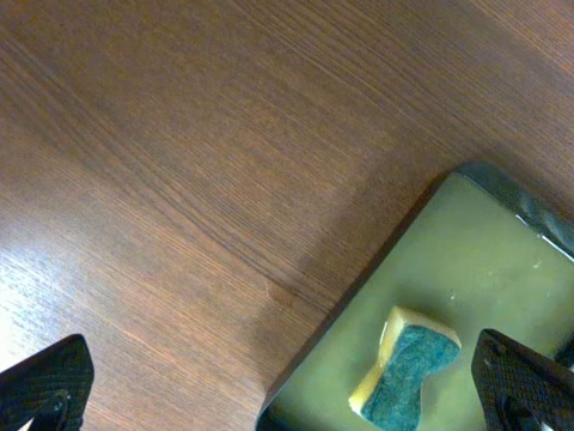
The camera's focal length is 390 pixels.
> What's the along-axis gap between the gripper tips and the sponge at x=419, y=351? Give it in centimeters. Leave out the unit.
14.9
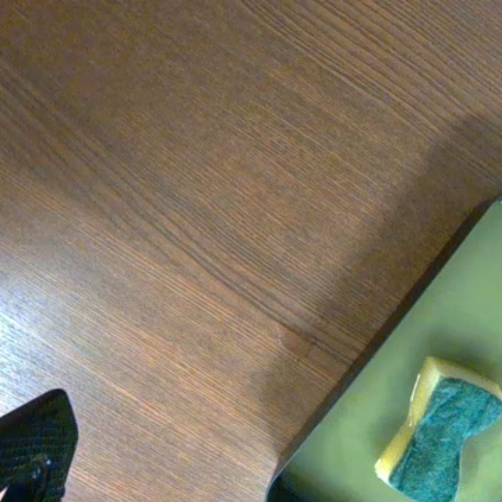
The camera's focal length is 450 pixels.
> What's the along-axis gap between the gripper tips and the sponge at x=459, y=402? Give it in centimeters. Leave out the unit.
15.0
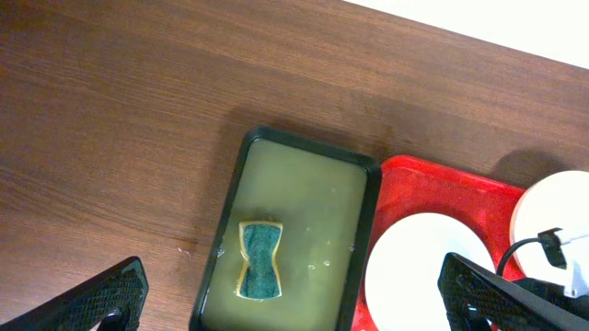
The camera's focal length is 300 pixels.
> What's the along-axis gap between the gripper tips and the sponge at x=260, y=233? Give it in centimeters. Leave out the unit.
22.7
